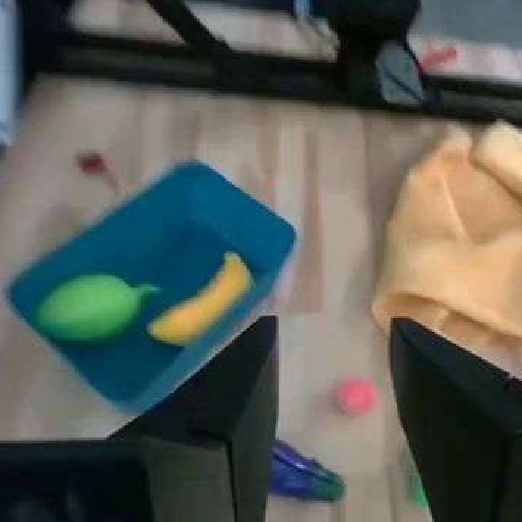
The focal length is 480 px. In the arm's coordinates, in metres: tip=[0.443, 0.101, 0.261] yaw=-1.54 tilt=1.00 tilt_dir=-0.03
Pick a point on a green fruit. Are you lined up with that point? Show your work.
Green fruit: pixel (88, 309)
Spot straight below the gripper: (274, 516)
Gap right in the picture ≈ -0.139 m
Gap up in the picture ≈ 0.120 m
Picture right, in the arm's axes = (cos(yaw), sin(yaw)) = (cos(-1.54), sin(-1.54)) = (0.031, -1.000)
Picture up, in the arm's axes = (-sin(yaw), cos(yaw)) = (1.000, 0.031)
Move = gap right × picture right + gap up × picture up = -0.139 × (0.031, -1.000) + 0.120 × (1.000, 0.031) = (0.116, 0.143) m
Goal = tip + move = (0.443, 0.101) + (0.116, 0.143) = (0.559, 0.244) m
Distance to move = √(0.116² + 0.143²) = 0.184 m
Lined up (within 0.02 m)? 0.184 ≥ 0.02, so no
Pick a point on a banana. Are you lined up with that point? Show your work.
Banana: pixel (187, 321)
Spot straight below the gripper: (274, 516)
Gap right in the picture ≈ -0.073 m
Gap up in the picture ≈ 0.127 m
Picture right, in the arm's axes = (cos(yaw), sin(yaw)) = (cos(-1.54), sin(-1.54)) = (0.031, -1.000)
Picture up, in the arm's axes = (-sin(yaw), cos(yaw)) = (1.000, 0.031)
Move = gap right × picture right + gap up × picture up = -0.073 × (0.031, -1.000) + 0.127 × (1.000, 0.031) = (0.125, 0.077) m
Goal = tip + move = (0.443, 0.101) + (0.125, 0.077) = (0.568, 0.178) m
Distance to move = √(0.125² + 0.077²) = 0.147 m
Lined up (within 0.02 m)? 0.147 ≥ 0.02, so no
